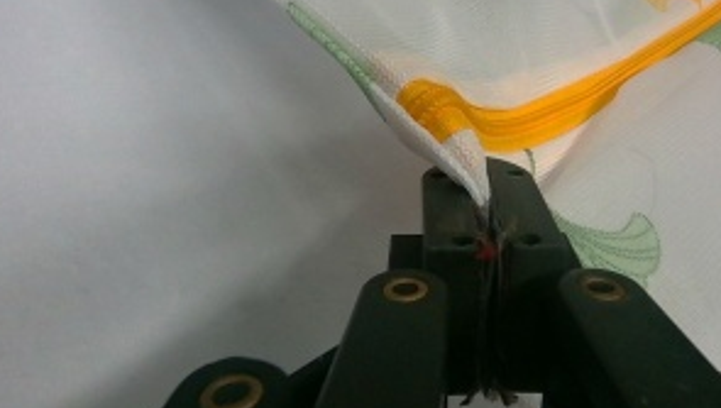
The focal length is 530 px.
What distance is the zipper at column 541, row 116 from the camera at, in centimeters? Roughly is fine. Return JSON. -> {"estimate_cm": 18}
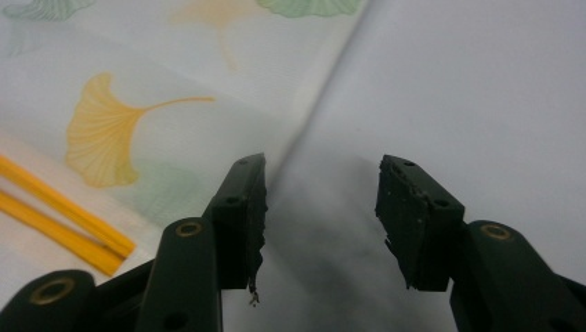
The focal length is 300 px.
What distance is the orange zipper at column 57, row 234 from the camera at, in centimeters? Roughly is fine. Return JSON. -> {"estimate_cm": 12}
